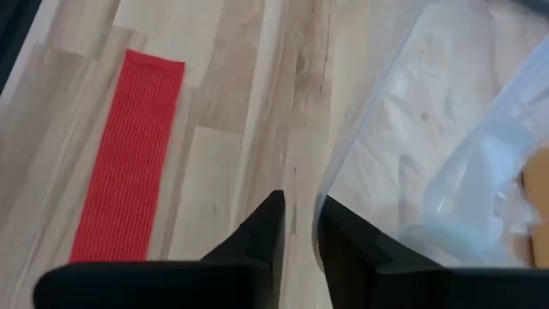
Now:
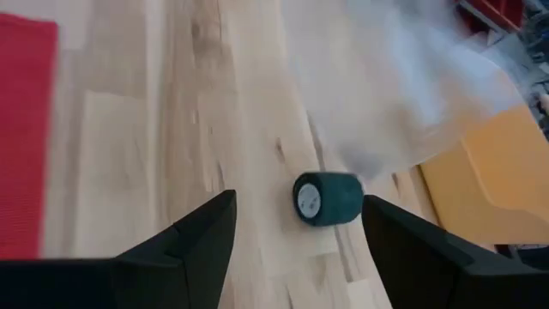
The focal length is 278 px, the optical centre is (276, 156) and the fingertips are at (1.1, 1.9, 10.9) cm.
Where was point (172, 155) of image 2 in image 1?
[256, 192]
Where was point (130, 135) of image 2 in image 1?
[224, 168]
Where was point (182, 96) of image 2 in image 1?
[275, 133]
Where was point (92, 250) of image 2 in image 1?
[183, 253]
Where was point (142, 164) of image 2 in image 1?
[229, 196]
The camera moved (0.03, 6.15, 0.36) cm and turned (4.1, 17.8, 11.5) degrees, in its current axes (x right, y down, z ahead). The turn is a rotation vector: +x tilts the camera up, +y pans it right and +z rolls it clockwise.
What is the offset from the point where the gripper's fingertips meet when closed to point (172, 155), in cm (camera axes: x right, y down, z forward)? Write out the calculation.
Match in image 1: (256, 192)
Lens distortion: small
With the camera's turn undone = (256, 192) rotated by (-4.1, -17.8, -11.5) degrees = (175, 229)
Shift in y = 229 - 155 = 74 px
Pixels from centre = 229 - 156 = 73 px
Depth = (focal length × move down - pixels from centre × move ahead) / shift = (278 × 6.15 - 73 × 0.36) / 74 = (1709.7 - 26.28) / 74 = 1683.42 / 74 = 22.7 cm
Right of the camera = (x - centre x) × depth / focal length = (172 - 276) × 22.7 / 278 = -8.5 cm
Down from the camera = (y - centre y) × depth / focal length = (155 - 156) × 22.7 / 278 = -0.1 cm
From the fingertips = (right, down, depth) - fingertips = (-8.5, -0.1, 22.7) - (1.1, 1.9, 10.9) = (-9.6, -2.0, 11.8) cm
If I closed now, would that point be between the fingertips? no
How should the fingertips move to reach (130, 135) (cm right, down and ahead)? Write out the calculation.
Match in image 1: (224, 168)
Lens distortion: small
With the camera's turn undone = (224, 168) rotated by (-4.1, -17.8, -11.5) degrees = (132, 211)
Shift in y = 211 - 135 = 76 px
Pixels from centre = 211 - 156 = 55 px
Depth = (focal length × move down - pixels from centre × move ahead) / shift = (278 × 6.15 - 55 × 0.36) / 76 = (1709.7 - 19.8) / 76 = 1689.9 / 76 = 22.2 cm
Right of the camera = (x - centre x) × depth / focal length = (130 - 276) × 22.2 / 278 = -11.7 cm
Down from the camera = (y - centre y) × depth / focal length = (135 - 156) × 22.2 / 278 = -1.7 cm
From the fingertips = (right, down, depth) - fingertips = (-11.7, -1.7, 22.2) - (1.1, 1.9, 10.9) = (-12.8, -3.6, 11.3) cm
If I closed now, would that point be between the fingertips? no
